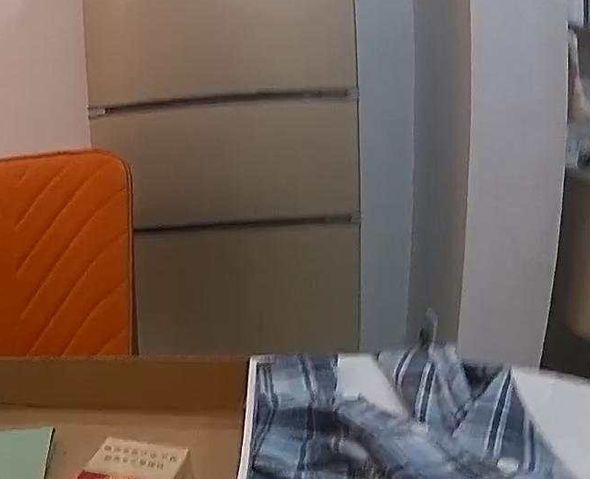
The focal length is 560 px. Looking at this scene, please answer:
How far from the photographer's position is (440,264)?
1367 mm

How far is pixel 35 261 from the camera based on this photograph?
0.660m

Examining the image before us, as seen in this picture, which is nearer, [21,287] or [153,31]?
[21,287]

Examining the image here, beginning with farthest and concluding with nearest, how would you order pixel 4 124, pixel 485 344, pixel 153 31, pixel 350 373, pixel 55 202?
pixel 4 124 > pixel 485 344 > pixel 153 31 > pixel 55 202 > pixel 350 373

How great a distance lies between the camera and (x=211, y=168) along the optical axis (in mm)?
1048

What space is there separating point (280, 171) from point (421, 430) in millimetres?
783

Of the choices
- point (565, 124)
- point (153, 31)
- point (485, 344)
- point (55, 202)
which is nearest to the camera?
point (55, 202)

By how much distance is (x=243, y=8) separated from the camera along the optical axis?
983 millimetres

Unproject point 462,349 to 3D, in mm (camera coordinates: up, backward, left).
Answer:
(-248, -1247, -392)

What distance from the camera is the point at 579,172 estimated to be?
119.4 cm

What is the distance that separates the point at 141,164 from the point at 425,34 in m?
0.832

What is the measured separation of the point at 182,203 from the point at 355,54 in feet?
1.427

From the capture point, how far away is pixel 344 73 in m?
1.022

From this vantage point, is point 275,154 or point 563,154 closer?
point 275,154

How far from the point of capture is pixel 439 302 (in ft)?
4.529

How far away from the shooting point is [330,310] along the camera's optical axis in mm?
1129

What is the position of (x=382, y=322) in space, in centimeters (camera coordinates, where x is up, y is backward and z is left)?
(-25.4, -171.5, -27.2)

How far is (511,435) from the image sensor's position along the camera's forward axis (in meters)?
0.319

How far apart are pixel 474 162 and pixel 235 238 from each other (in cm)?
52.4

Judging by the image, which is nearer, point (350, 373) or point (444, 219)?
point (350, 373)

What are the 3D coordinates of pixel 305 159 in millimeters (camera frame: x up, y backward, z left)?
(152, -1056, -19)

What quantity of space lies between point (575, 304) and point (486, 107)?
55.6cm

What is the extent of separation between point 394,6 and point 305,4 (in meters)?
0.614
